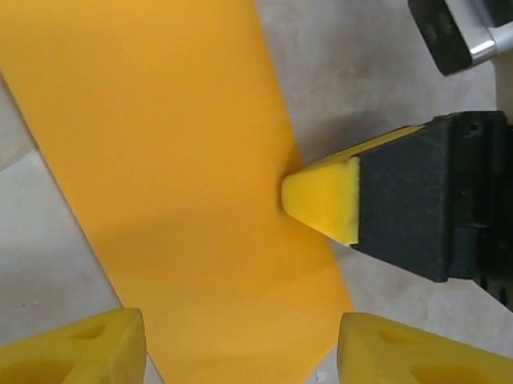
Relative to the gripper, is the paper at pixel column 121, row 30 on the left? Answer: Yes.
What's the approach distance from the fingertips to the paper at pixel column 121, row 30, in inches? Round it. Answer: Around 4 inches forward.
